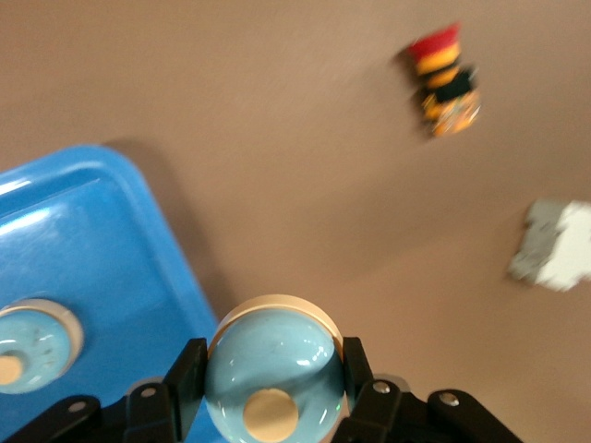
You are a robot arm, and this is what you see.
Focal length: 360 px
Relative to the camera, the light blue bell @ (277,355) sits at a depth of 5.2 inches.
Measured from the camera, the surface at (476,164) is 13.0 inches away.
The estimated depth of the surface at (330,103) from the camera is 11.5 inches.
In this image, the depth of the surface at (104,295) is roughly 11.1 inches.
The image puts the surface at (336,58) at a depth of 11.2 inches.
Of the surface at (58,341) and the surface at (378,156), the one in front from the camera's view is the surface at (58,341).
